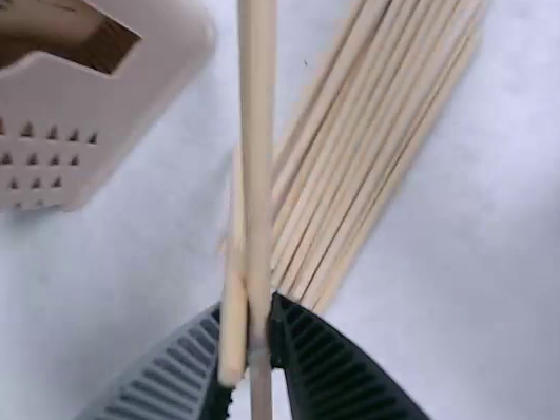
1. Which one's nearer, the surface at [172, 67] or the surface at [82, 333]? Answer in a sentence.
I'd say the surface at [172, 67].
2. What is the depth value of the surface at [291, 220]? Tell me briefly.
About 0.250 m.
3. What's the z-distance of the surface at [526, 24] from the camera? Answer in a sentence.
The camera is 0.221 m from the surface at [526, 24].
